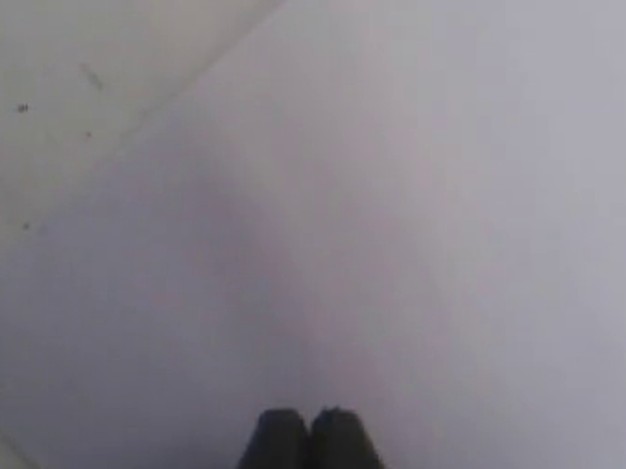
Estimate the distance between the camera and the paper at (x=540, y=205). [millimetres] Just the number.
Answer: 176
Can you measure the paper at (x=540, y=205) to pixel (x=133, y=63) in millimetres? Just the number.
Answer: 82
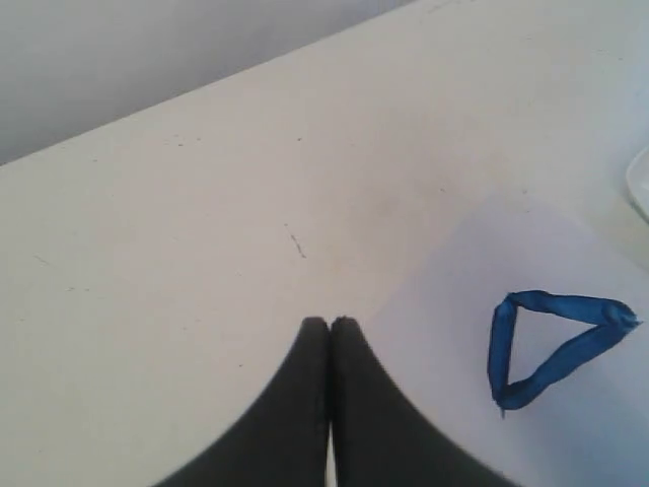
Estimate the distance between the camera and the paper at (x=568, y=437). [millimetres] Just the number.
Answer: 347
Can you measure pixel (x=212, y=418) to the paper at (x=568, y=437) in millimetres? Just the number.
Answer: 261
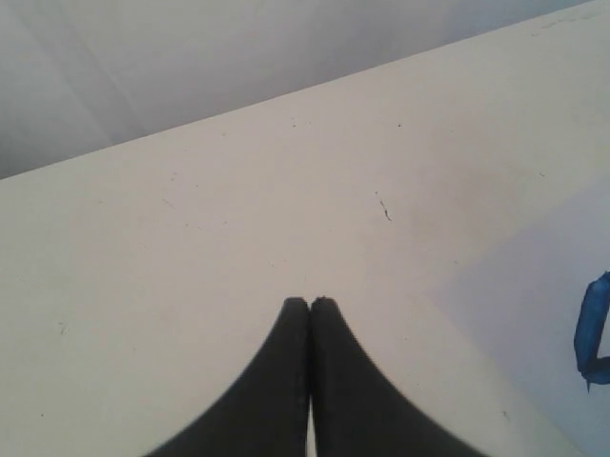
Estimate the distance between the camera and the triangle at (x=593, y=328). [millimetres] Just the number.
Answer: 329
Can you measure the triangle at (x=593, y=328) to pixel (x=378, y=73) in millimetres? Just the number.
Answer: 455
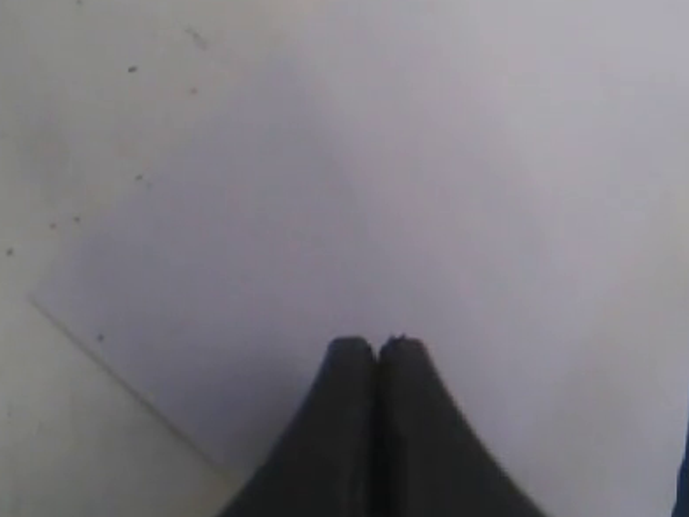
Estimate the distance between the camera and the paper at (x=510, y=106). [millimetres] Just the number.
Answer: 157
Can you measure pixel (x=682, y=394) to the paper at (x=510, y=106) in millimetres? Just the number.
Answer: 65
